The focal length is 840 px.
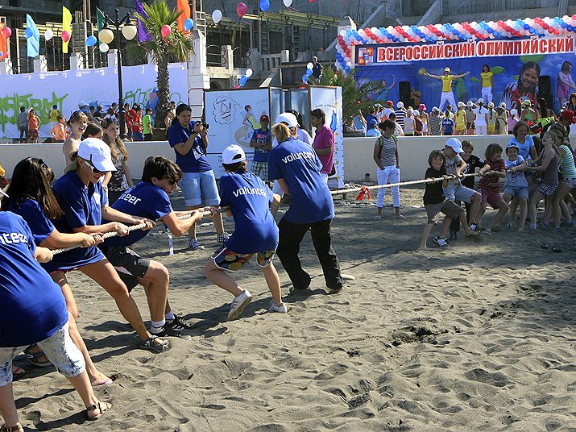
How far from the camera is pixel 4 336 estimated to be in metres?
4.39

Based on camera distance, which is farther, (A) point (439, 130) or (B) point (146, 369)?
(A) point (439, 130)

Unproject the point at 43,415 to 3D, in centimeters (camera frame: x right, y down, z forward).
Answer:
(-148, 121, 507)

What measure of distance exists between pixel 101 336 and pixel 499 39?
2336 cm

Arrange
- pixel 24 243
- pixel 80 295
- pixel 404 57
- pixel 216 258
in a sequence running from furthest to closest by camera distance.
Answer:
1. pixel 404 57
2. pixel 80 295
3. pixel 216 258
4. pixel 24 243

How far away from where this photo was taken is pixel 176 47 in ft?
96.6

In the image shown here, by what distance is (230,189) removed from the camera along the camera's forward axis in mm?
6882

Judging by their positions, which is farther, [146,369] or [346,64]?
[346,64]

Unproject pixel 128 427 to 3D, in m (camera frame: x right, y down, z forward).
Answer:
(-0.93, 1.23, 4.88)

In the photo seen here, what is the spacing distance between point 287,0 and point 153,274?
19.5m

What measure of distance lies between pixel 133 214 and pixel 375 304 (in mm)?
2522

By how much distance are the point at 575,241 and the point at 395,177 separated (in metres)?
3.03

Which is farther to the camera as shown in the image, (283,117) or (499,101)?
(499,101)

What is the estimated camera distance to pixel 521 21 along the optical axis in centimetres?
2754

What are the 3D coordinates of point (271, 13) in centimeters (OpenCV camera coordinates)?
(-80, -1013, 4180)

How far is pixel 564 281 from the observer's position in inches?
332

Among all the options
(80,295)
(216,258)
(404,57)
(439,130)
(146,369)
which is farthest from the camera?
(404,57)

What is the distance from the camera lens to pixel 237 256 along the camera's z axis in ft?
22.6

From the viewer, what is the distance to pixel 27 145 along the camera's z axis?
21.0 meters

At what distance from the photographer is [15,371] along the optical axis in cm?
578

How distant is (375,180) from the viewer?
17.8 metres

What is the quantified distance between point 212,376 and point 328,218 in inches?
98.3

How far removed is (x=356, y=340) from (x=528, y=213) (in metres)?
5.95
